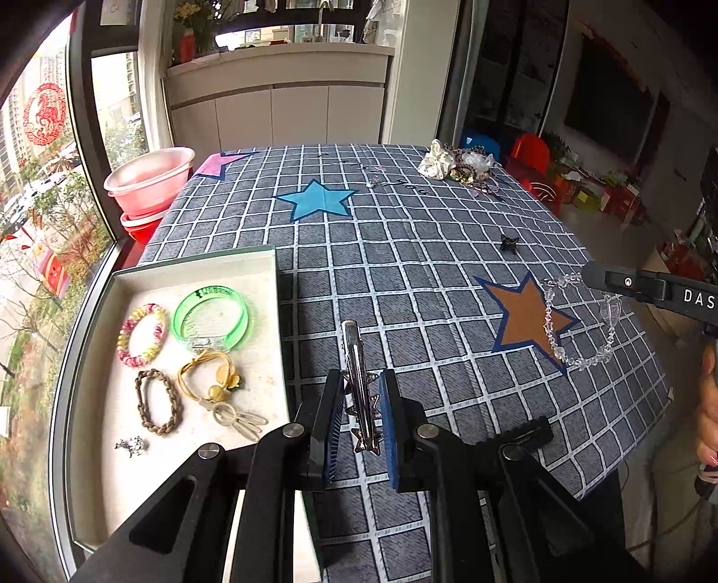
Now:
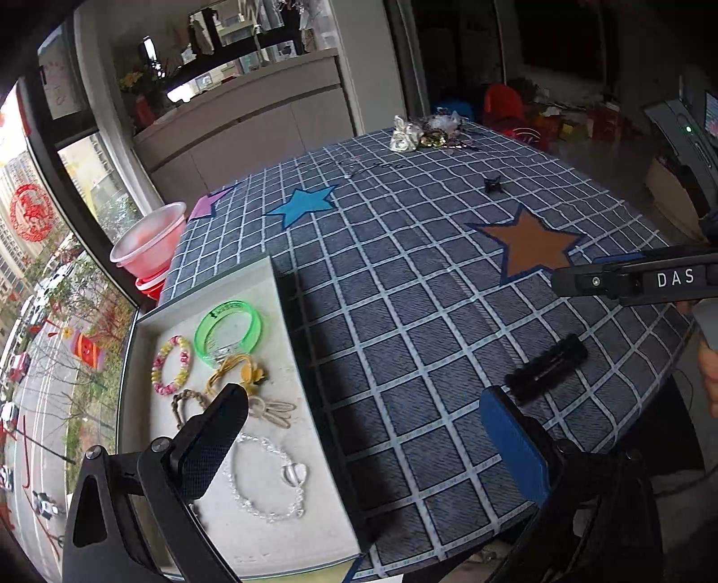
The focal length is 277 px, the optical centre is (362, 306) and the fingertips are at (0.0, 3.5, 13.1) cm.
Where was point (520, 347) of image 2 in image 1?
[496, 418]
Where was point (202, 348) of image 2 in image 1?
[179, 327]
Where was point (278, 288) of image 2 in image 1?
[277, 288]
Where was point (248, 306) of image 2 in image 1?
[238, 298]
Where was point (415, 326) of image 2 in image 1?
[404, 371]
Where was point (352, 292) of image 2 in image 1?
[349, 316]
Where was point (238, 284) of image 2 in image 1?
[232, 269]
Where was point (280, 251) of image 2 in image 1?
[283, 244]
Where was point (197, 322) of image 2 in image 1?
[179, 296]
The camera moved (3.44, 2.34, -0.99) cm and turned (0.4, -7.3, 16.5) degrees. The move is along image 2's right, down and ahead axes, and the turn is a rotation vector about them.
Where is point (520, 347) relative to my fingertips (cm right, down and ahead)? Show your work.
Same point in image 1: (496, 418)
Lens distortion: too large to triangulate
Depth ≈ 19.7 cm
Right of the camera ≈ 12.8 cm
Down from the camera ≈ 3.3 cm
From the fingertips = (right, down, depth) - fingertips = (12.8, 3.3, 19.7) - (0.0, 3.5, 13.1) = (12.8, -0.2, 6.6) cm
Would closing now pinch that exact spot? no
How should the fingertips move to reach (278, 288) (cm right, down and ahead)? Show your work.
Same point in image 1: (277, 288)
Lens distortion: small
Corrected for the turn = (277, 288) rotated by (-0.4, 7.3, -16.5) degrees = (313, 310)
Disparity in x = 313 - 278 = 35 px
Pixels from centre = 313 - 362 = -49 px
Depth = (focal length * move right - pixels from centre * move ahead) / disparity = (277 * 3.44 - (-49) * (-0.99)) / 35 = (952.88 - 48.51) / 35 = 904.37 / 35 = 25.8 cm
Right of the camera ≈ -8.1 cm
Down from the camera ≈ -1.8 cm
From the fingertips = (right, down, depth) - fingertips = (-8.1, -1.8, 25.8) - (0.0, 3.5, 13.1) = (-8.1, -5.3, 12.7) cm
Would closing now pinch that exact spot? no
